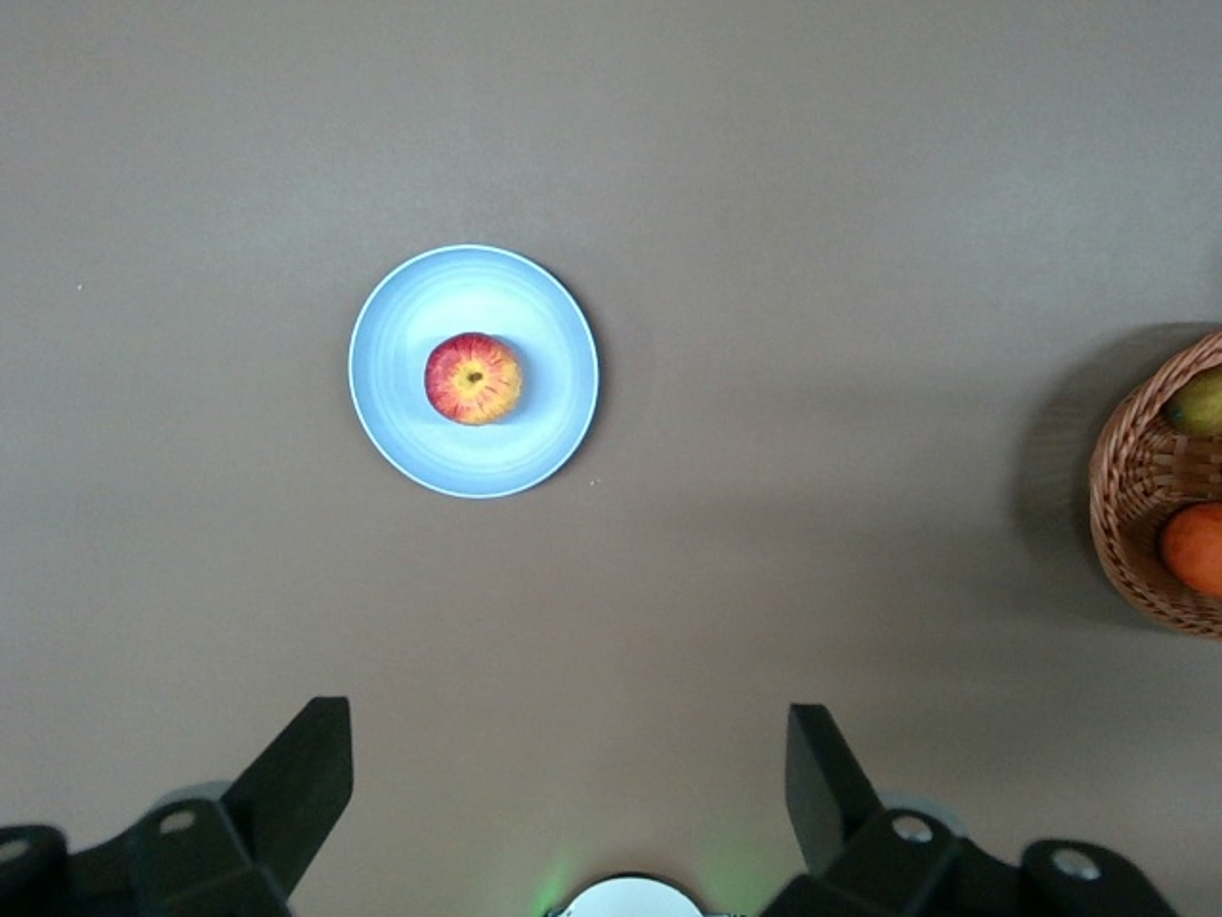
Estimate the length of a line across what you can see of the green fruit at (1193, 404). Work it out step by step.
Actual size: about 4.1 cm
Edge pixels: (1193, 379), (1193, 434)
Size in pixels = 434 - 379 = 55 px
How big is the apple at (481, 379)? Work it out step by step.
Actual size: about 6.9 cm
Edge pixels: (424, 379), (520, 379)
Size in pixels = 520 - 424 = 96 px
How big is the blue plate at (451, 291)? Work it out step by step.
Actual size: about 19.9 cm
Edge pixels: (474, 245), (474, 497)
Size in pixels = 497 - 245 = 252 px
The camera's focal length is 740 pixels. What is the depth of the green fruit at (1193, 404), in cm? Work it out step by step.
Depth = focal length * actual size / size in pixels = 740 * 4.1 / 55 = 55.2 cm
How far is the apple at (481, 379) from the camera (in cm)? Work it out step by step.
Depth = focal length * actual size / size in pixels = 740 * 6.9 / 96 = 53.2 cm
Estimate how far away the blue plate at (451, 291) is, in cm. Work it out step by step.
Depth = focal length * actual size / size in pixels = 740 * 19.9 / 252 = 58.4 cm
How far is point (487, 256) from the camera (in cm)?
56.9
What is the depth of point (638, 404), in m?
0.605
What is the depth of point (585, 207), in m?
0.573
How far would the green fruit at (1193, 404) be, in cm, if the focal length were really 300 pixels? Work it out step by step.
Depth = focal length * actual size / size in pixels = 300 * 4.1 / 55 = 22.4 cm
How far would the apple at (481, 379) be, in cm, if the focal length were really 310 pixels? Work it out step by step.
Depth = focal length * actual size / size in pixels = 310 * 6.9 / 96 = 22.3 cm
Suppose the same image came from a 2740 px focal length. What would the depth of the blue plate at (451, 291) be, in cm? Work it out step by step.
Depth = focal length * actual size / size in pixels = 2740 * 19.9 / 252 = 216.4 cm
